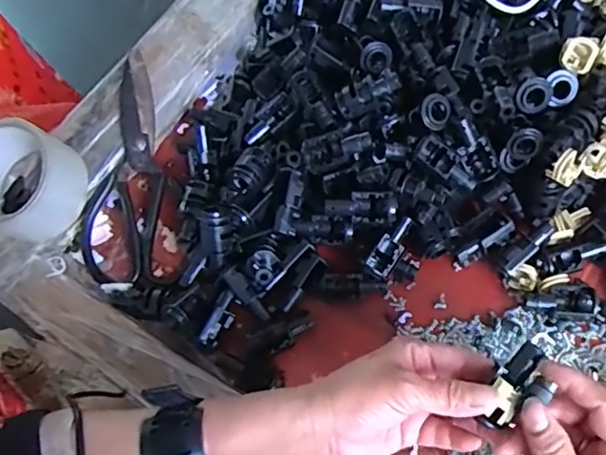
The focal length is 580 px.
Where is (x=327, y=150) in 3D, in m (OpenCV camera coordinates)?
(0.020, -0.059, 0.457)

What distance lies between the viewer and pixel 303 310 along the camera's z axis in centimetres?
45.4

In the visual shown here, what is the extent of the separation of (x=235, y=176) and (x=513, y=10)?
0.861 ft

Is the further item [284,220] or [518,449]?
[284,220]

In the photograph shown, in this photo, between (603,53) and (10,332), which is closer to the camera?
(603,53)

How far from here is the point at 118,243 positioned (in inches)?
20.15

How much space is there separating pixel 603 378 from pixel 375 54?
307 millimetres

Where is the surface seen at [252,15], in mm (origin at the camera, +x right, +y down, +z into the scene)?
(-46, -196, 565)

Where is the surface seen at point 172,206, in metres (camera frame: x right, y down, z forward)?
(-0.110, -0.017, 0.509)

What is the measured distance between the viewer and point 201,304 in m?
0.466

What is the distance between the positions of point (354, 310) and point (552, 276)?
15.7 centimetres

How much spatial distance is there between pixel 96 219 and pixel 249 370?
0.186 metres

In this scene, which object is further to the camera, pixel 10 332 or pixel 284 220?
pixel 10 332

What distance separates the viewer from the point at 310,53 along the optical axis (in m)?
0.499

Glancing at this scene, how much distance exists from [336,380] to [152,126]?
0.990ft

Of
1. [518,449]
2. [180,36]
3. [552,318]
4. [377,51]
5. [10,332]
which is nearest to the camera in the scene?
[518,449]

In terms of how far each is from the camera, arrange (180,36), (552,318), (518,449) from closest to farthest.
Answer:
(518,449)
(552,318)
(180,36)

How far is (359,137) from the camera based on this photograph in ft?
1.428

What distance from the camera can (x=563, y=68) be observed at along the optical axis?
0.426m

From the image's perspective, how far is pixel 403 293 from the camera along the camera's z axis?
0.461 m

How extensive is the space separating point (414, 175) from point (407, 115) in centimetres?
5.7

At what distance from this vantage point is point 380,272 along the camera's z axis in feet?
1.461

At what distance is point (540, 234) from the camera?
441 millimetres
